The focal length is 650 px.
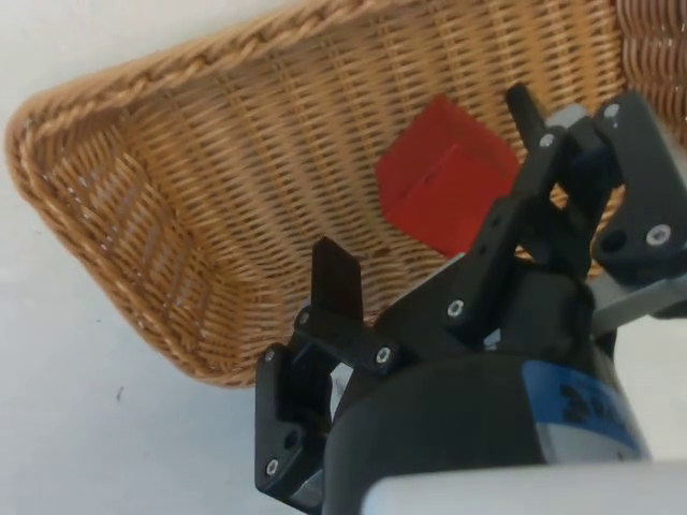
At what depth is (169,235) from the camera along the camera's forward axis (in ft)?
1.150

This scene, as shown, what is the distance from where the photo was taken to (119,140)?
1.060ft

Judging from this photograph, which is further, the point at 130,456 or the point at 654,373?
the point at 130,456

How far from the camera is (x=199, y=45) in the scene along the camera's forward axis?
0.814 ft

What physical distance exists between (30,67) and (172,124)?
0.234 ft

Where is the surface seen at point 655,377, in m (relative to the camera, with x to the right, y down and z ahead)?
(0.216, 0.076, 0.460)

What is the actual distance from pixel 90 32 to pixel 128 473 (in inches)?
13.97

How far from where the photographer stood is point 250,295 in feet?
1.294

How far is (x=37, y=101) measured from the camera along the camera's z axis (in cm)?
25.8

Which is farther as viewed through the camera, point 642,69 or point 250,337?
point 250,337

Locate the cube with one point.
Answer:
(452, 172)

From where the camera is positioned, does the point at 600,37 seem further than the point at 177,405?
No

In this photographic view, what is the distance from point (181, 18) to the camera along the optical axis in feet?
0.997

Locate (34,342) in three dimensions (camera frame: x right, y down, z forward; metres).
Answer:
(-0.204, 0.049, 0.433)

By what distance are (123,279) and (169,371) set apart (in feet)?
0.475

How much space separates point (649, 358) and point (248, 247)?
28.3cm

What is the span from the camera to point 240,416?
485 millimetres

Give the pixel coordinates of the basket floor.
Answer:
(215, 193)

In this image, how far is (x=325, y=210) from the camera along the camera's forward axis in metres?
0.360
